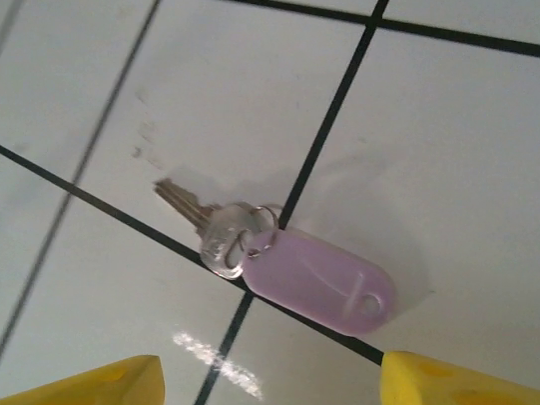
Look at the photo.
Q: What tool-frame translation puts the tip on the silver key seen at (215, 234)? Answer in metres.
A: left by 0.019 metres / up by 0.008 metres / forward by 0.056 metres
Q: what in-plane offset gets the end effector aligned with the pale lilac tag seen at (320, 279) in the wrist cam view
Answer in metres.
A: right by 0.016 metres / up by 0.004 metres
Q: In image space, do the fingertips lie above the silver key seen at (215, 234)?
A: no
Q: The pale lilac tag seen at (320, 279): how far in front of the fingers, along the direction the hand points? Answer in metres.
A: approx. 0.033 metres
